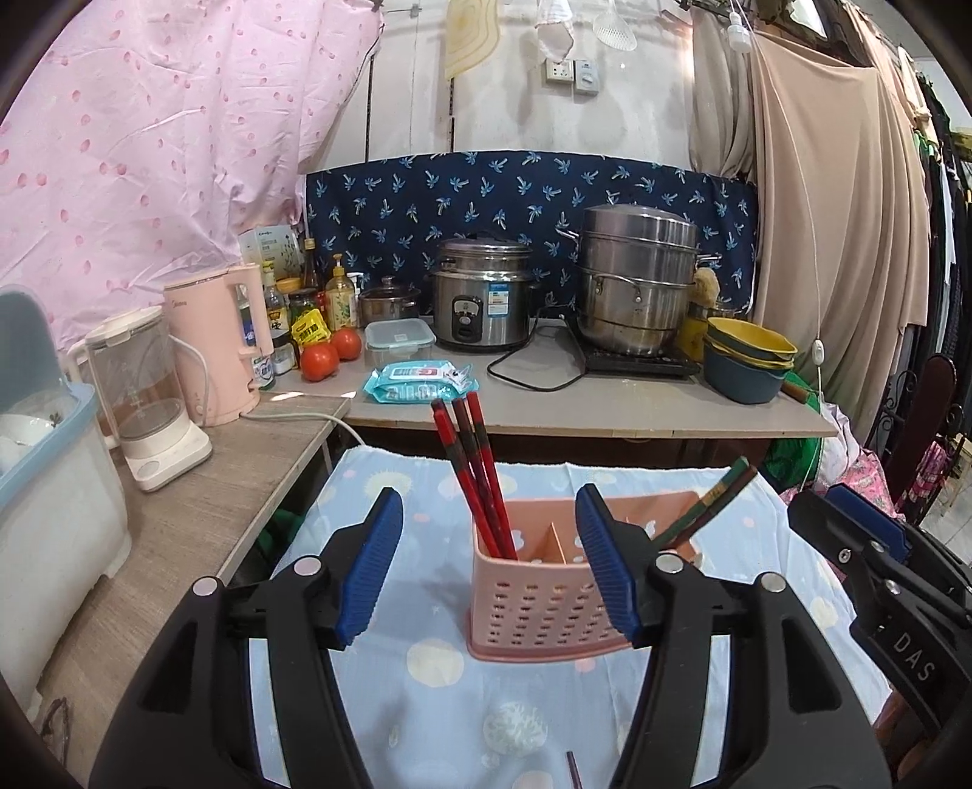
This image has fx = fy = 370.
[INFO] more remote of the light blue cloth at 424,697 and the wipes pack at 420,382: wipes pack
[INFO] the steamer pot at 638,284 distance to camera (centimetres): 70
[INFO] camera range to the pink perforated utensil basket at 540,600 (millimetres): 227
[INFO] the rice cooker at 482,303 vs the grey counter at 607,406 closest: grey counter
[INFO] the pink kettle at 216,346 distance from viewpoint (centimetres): 47
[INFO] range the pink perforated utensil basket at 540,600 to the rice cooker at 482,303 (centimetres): 69
